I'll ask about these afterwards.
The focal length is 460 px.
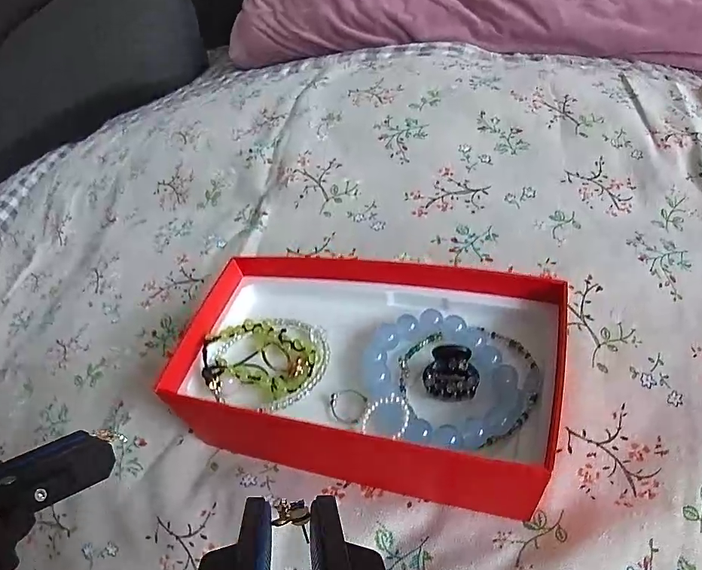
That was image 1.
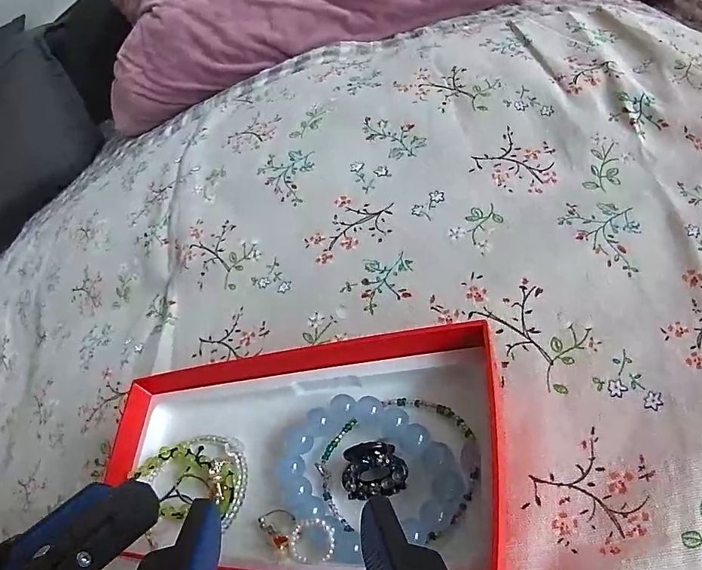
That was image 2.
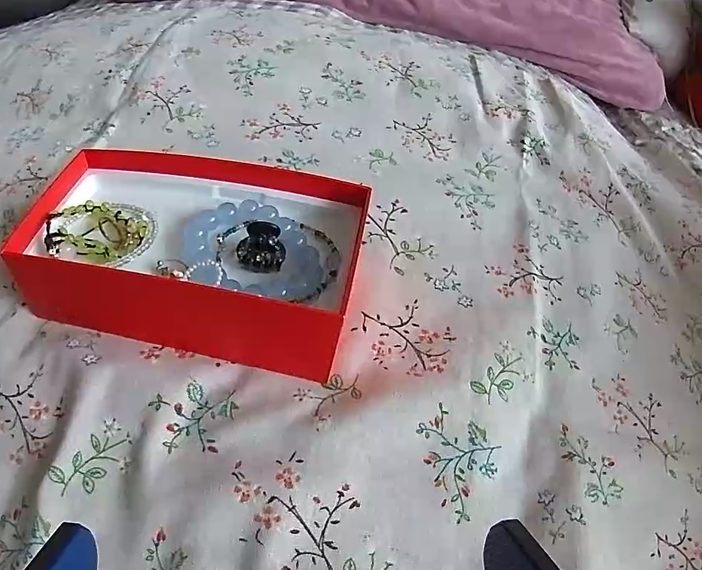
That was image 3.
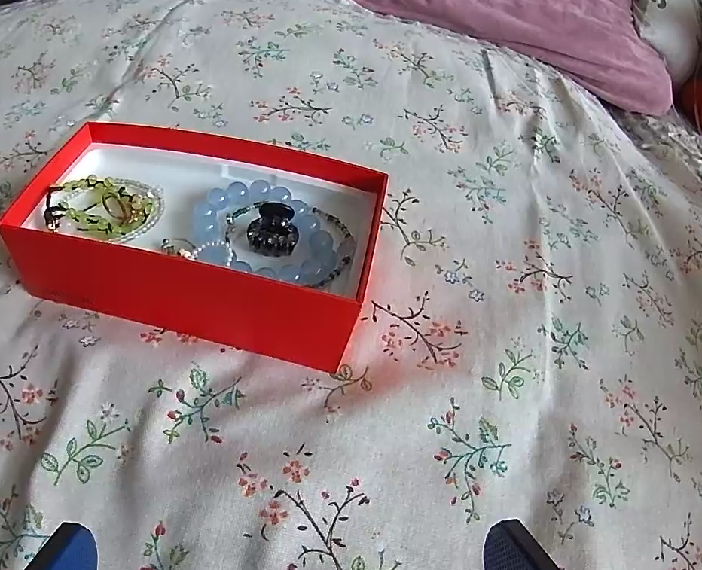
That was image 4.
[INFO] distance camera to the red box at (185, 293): 19.4 centimetres
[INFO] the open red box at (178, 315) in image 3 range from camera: 20.6 centimetres
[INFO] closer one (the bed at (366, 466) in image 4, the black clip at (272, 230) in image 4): the bed
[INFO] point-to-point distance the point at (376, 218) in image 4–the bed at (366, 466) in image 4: 11.3 centimetres
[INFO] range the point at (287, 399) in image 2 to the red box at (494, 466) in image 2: 9.9 centimetres
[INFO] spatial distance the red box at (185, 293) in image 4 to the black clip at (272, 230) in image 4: 5.2 centimetres
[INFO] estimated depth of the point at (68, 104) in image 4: 32.8 centimetres
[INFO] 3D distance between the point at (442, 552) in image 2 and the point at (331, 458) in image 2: 5.8 centimetres
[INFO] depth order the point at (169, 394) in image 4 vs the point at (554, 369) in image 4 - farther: the point at (554, 369) in image 4
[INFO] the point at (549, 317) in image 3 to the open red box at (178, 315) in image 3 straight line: 22.3 centimetres
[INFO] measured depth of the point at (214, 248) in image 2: 33.0 centimetres
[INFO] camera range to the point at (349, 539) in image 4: 17.0 centimetres
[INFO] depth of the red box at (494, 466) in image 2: 13.1 centimetres
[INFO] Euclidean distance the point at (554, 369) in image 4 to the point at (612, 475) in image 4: 7.0 centimetres
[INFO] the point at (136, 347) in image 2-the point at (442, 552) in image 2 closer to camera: the point at (442, 552) in image 2
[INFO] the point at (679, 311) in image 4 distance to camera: 31.5 centimetres
